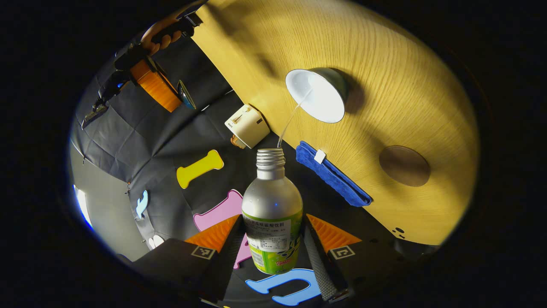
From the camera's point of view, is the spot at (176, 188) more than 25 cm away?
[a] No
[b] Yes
b
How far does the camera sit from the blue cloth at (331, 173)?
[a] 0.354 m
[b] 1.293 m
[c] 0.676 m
a
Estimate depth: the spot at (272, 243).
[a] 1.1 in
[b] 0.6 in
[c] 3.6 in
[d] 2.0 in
c
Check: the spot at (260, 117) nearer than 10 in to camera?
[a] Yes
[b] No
b
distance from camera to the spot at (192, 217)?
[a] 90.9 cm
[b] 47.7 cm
b
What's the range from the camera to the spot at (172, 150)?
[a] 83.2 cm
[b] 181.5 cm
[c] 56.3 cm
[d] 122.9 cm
a
